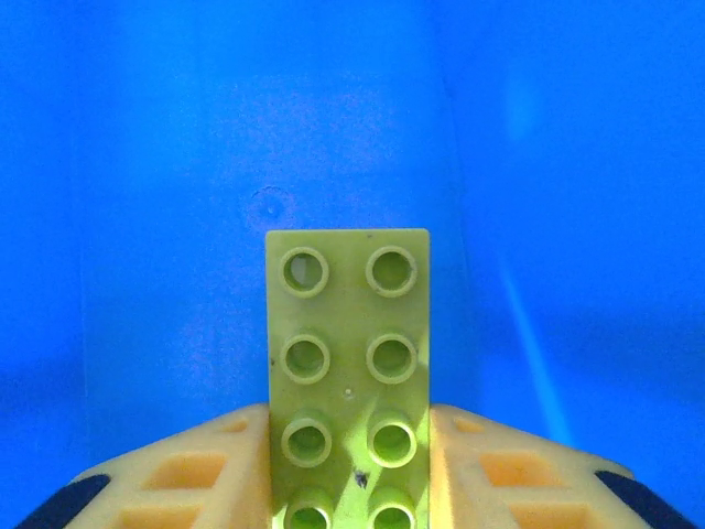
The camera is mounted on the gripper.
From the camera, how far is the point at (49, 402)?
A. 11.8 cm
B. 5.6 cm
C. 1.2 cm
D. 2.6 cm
A. 11.8 cm
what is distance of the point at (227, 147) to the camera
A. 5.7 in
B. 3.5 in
A. 5.7 in
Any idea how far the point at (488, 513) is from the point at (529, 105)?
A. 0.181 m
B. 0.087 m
B. 0.087 m
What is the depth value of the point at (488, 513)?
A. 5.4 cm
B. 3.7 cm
A. 5.4 cm
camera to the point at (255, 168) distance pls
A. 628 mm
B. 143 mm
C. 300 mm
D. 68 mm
B. 143 mm
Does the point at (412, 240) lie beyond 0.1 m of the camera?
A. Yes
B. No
B. No
